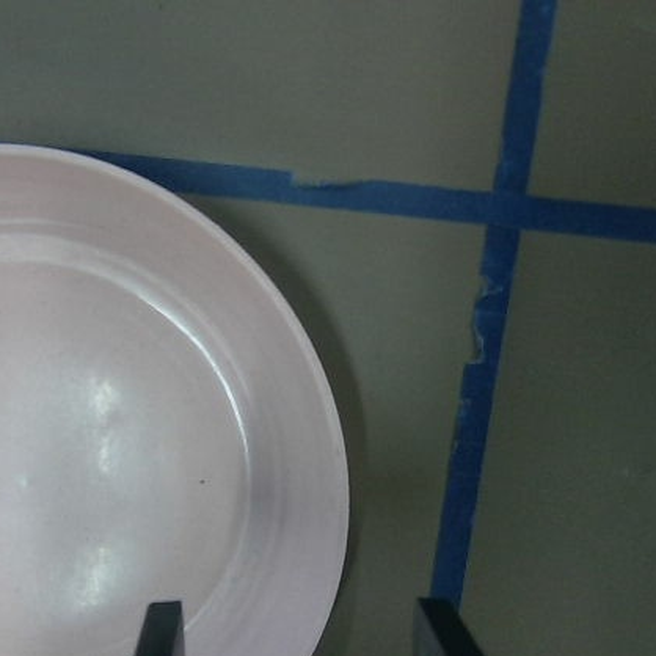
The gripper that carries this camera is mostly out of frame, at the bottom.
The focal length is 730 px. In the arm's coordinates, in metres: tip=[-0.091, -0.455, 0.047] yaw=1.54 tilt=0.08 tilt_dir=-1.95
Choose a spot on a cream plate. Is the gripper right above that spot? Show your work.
Cream plate: pixel (36, 408)
Spot straight below the gripper: (299, 549)
Offset right in the image ≈ -0.082 m
Offset up in the image ≈ 0.043 m
Image right, in the arm's axes = (cos(yaw), sin(yaw)) = (cos(1.54), sin(1.54)) = (0.031, 1.000)
Image up, in the arm's axes = (-sin(yaw), cos(yaw)) = (-1.000, 0.031)
Move = offset right · image right + offset up · image up = -0.082 · (0.031, 1.000) + 0.043 · (-1.000, 0.031) = (-0.046, -0.081) m
New position = tip + move = (-0.091, -0.455) + (-0.046, -0.081) = (-0.137, -0.536) m
Distance to move = √((-0.046)² + (-0.081)²) = 0.093 m
Lined up (within 0.02 m)? 0.093 ≥ 0.02, so no
